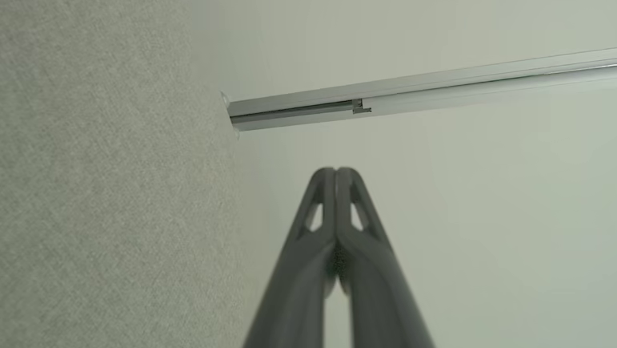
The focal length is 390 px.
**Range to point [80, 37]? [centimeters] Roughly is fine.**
22

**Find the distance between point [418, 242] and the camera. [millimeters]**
857

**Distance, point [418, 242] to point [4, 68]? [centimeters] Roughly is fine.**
80

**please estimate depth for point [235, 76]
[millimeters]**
724

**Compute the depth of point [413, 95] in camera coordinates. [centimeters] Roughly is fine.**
69

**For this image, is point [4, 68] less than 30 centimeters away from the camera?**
yes

